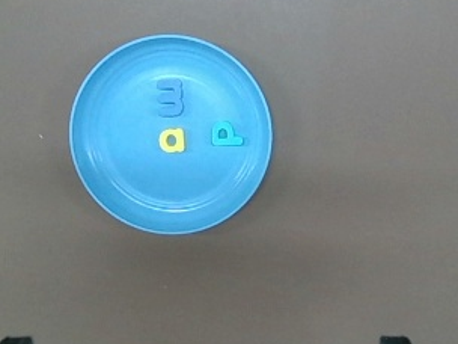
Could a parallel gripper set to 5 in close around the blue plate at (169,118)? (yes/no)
no
